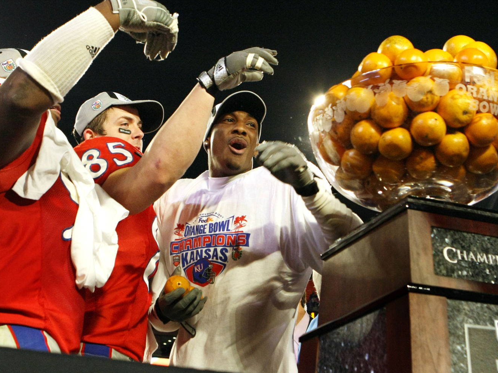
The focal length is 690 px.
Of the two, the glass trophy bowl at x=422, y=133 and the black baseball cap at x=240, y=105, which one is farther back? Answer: the black baseball cap
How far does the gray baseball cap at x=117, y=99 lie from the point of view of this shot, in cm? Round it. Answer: 211cm
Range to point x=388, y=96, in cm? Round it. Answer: 128cm
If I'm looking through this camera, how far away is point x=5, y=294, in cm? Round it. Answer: 132cm
